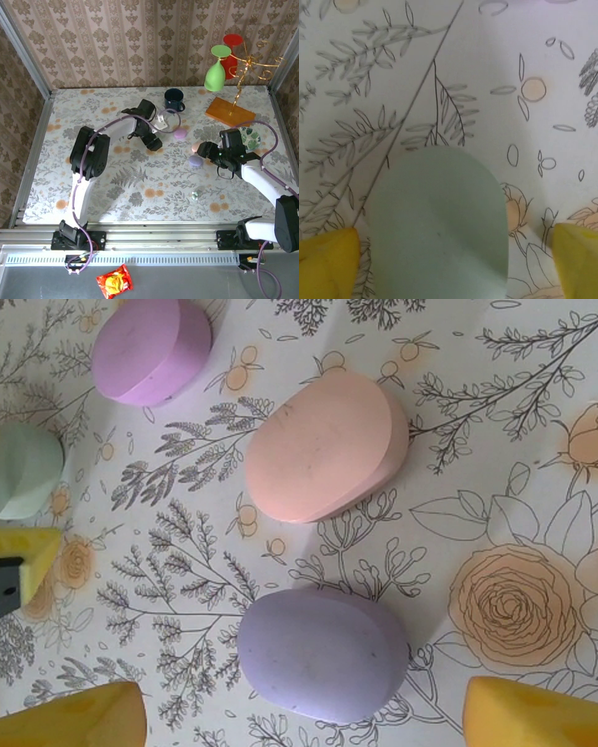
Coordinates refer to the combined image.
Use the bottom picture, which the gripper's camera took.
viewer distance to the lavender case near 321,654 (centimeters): 15.4
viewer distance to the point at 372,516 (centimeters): 17.6
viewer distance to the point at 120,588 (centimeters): 24.5
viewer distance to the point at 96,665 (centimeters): 25.4
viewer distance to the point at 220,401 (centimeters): 21.5
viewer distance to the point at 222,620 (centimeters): 21.0
